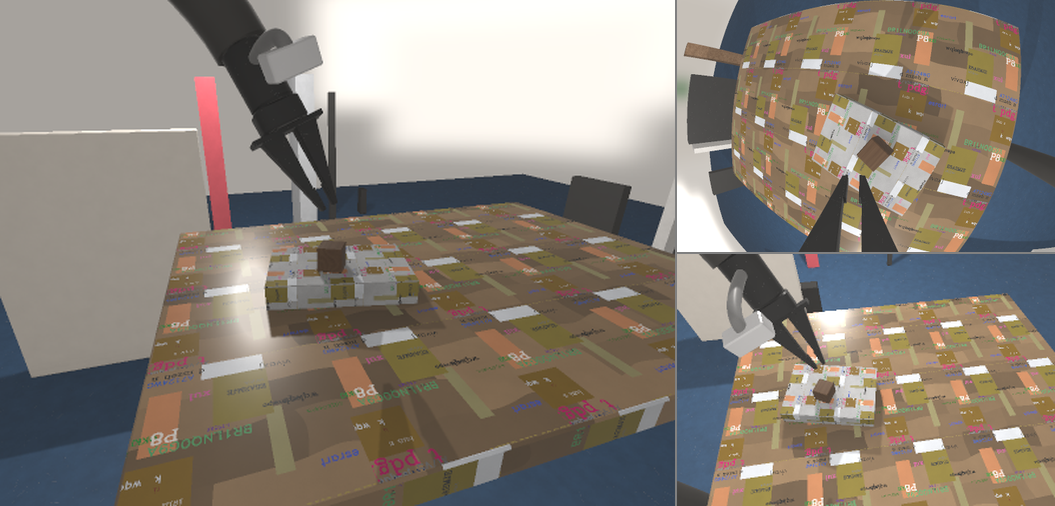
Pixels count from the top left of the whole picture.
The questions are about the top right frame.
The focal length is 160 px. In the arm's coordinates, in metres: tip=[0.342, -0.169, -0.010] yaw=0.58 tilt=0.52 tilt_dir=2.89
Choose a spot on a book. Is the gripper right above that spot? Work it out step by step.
Book: at (894, 172)
Spot straight below the gripper: (868, 166)
Error right in the picture ≈ 0.028 m
Error up in the picture ≈ -0.014 m
Picture right, in the arm's axes = (cos(yaw), sin(yaw)) = (cos(0.58), sin(0.58)) = (0.836, 0.548)
Picture up, in the arm's axes = (-sin(yaw), cos(yaw)) = (-0.548, 0.836)
Move = error right × picture right + error up × picture up = 0.028 × (0.836, 0.548) + (-0.014) × (-0.548, 0.836) = (0.031, 0.004) m
Goal = tip + move = (0.342, -0.169) + (0.031, 0.004) = (0.373, -0.165) m
Length of the move = √(0.031² + 0.004²) = 0.031 m
Lined up (within 0.02 m)? 0.031 ≥ 0.02, so no
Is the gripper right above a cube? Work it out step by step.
Cube: at (874, 153)
Spot straight below the gripper: (868, 166)
Error right in the picture ≈ 0.008 m
Error up in the picture ≈ 0.019 m
Picture right, in the arm's axes = (cos(yaw), sin(yaw)) = (cos(0.58), sin(0.58)) = (0.836, 0.548)
Picture up, in the arm's axes = (-sin(yaw), cos(yaw)) = (-0.548, 0.836)
Move = error right × picture right + error up × picture up = 0.008 × (0.836, 0.548) + 0.019 × (-0.548, 0.836) = (-0.004, 0.020) m
Goal = tip + move = (0.342, -0.169) + (-0.004, 0.020) = (0.338, -0.149) m
Length of the move = √((-0.004)² + 0.020²) = 0.02040 m
Lined up (within 0.02 m)? 0.02040 ≥ 0.02, so no
